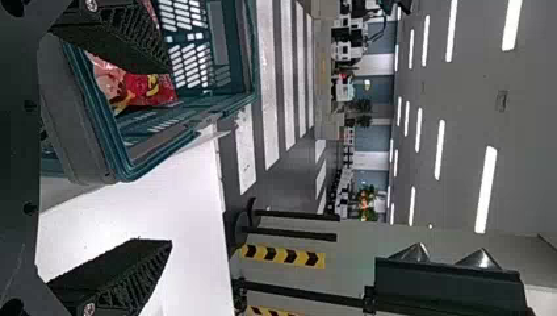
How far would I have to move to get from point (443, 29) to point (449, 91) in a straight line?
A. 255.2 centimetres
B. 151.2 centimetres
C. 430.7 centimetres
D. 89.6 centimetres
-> B
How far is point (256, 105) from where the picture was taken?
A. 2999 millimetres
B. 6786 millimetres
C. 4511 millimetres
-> A
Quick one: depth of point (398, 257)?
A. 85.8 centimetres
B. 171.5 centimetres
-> B
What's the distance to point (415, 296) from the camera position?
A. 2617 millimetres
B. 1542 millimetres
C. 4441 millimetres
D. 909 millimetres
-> B
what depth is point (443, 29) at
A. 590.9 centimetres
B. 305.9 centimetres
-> A
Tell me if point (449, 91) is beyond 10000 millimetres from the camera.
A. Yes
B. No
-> B
